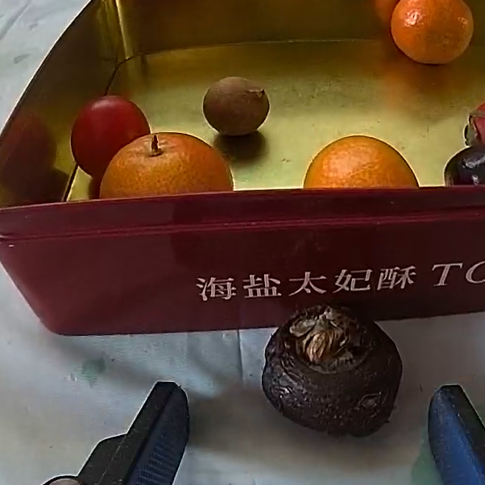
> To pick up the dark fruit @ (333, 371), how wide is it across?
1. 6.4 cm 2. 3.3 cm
2. 3.3 cm
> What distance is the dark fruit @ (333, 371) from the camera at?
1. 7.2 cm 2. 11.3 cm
2. 11.3 cm
